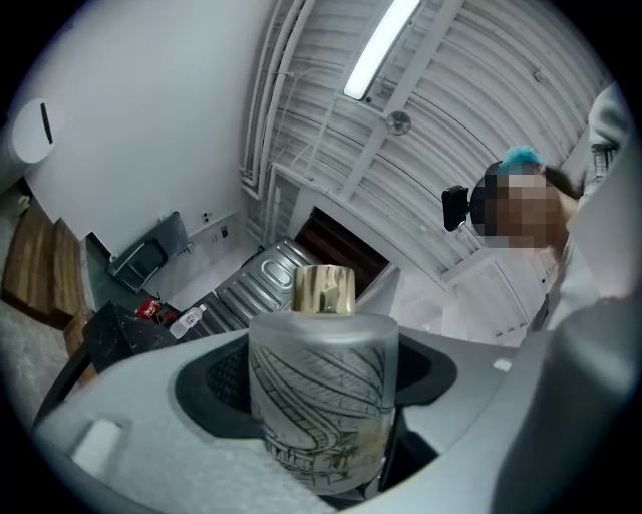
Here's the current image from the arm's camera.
the depth at point (441, 142)? Reply in plain English.
In camera coordinates, point (441, 142) has a depth of 0.99 m.
Find the distance between the gold cap at (325, 290) and the camera. Reply in plain English.
The gold cap at (325, 290) is at a depth of 0.09 m.
How much more distant from the viewpoint is point (252, 178) than point (304, 263)? Reply in plain English.
Along the depth axis, point (252, 178) lies beyond point (304, 263) by 0.73 m.
Is the distance from the camera to point (342, 260) smaller than the distance from the camera to point (252, 243)? True or false?
True.
Need to know the nearer one: point (203, 293) or point (295, 238). Reply in plain English.
In the depth comparison of point (203, 293) and point (295, 238), the closer one is point (295, 238).
what's the real distance point (295, 238) to the gold cap at (325, 290)
Reply in plain English.
The real-world distance between point (295, 238) and the gold cap at (325, 290) is approximately 2.23 m.
How far does point (441, 142) sit from point (252, 178)? Reply in plain English.
Point (441, 142) lies at a distance from point (252, 178) of about 2.48 m.
